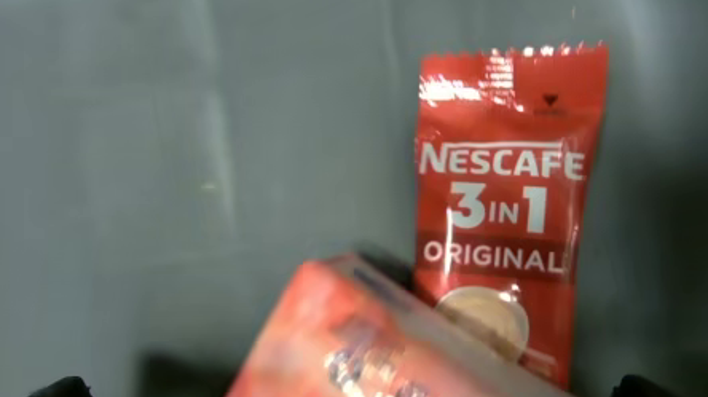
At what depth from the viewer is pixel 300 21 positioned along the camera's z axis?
113 mm

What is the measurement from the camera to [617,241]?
10.6cm

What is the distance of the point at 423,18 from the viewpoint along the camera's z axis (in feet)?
0.36

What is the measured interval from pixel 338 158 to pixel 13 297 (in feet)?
0.28

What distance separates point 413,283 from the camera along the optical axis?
0.11 m

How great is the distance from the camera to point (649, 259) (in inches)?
4.07

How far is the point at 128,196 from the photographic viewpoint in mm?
118

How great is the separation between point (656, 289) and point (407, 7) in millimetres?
77

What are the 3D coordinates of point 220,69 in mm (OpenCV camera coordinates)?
(-29, -28, 116)

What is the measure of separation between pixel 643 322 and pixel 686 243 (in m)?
0.02

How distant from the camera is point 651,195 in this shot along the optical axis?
0.10 metres

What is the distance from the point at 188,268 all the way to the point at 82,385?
0.107 ft

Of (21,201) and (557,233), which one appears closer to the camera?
(557,233)

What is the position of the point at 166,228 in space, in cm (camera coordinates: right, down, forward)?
(-4.2, 0.7, 11.6)

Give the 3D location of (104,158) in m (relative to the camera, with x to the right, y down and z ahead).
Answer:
(-0.057, -0.009, 0.119)

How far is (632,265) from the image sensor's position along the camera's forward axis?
0.345 feet

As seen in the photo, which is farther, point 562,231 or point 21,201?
point 21,201

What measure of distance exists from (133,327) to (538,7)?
0.11 meters

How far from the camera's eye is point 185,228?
11.6 cm

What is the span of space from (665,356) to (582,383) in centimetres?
1.7
